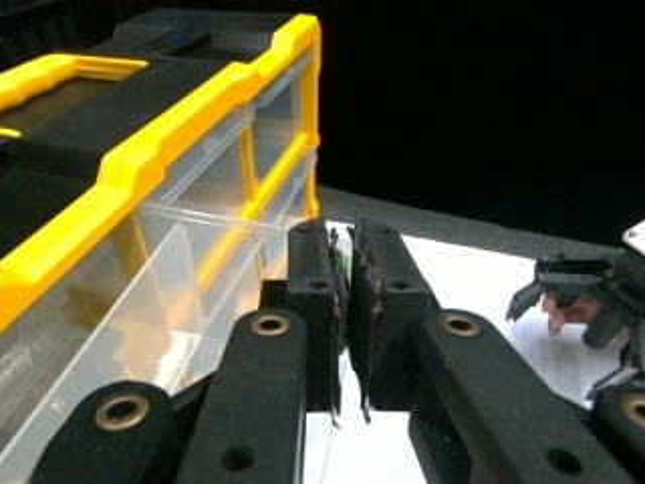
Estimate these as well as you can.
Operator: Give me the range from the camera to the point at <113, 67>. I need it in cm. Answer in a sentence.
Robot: It's about 27.5 centimetres away.
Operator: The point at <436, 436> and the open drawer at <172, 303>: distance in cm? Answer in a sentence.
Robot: The distance is about 14.5 centimetres.
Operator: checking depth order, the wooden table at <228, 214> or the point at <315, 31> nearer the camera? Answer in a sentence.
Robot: This image doesn't seem to have a wooden table in it.
